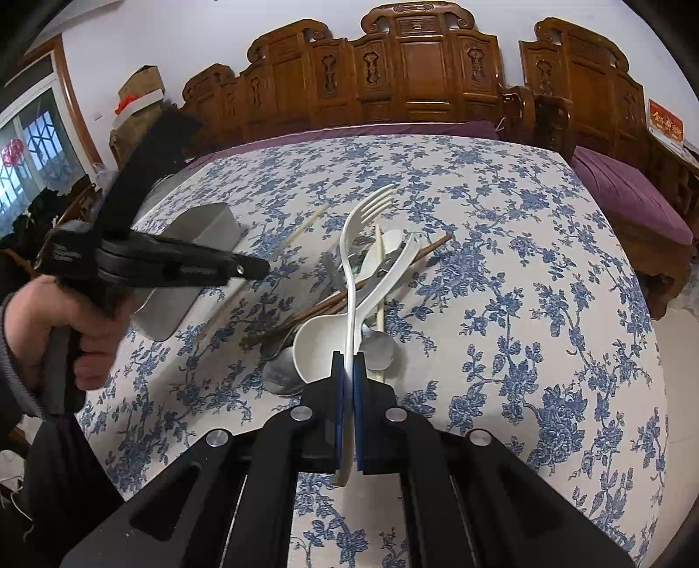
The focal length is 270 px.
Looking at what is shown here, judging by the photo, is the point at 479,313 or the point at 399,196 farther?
the point at 399,196

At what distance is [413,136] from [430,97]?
659mm

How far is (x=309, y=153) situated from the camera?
578 mm

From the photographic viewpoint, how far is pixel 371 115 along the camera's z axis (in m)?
1.071

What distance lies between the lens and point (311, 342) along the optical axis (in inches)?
7.50

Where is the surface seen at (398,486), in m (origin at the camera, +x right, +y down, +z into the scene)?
(0.032, 0.123, 0.138)

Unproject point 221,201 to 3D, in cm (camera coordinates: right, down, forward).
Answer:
(-26.7, -19.7, 49.8)

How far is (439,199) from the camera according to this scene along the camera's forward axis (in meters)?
0.336

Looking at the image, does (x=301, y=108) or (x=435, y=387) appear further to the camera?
(x=301, y=108)

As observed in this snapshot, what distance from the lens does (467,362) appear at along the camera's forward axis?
18.5 cm

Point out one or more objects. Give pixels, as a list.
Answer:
- white plastic fork (351, 300)

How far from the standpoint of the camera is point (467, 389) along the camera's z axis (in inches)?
6.78

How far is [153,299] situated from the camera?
0.238m

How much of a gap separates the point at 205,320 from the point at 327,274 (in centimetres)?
14.8

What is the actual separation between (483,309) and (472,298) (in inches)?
0.63

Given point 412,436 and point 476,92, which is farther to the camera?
point 476,92

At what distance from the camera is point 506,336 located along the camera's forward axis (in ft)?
0.627

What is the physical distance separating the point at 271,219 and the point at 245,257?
0.661 feet
